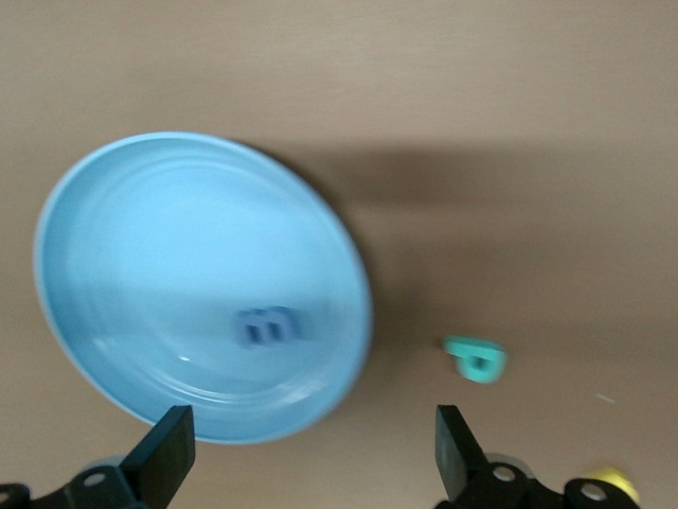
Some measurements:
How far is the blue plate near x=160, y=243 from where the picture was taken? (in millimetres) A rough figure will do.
247
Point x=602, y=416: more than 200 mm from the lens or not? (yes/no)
yes
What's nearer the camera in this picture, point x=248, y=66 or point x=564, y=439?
point x=248, y=66
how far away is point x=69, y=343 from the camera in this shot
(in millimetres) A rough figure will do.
256
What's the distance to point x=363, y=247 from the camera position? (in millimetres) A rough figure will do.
238
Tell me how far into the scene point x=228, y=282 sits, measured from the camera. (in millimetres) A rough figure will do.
251
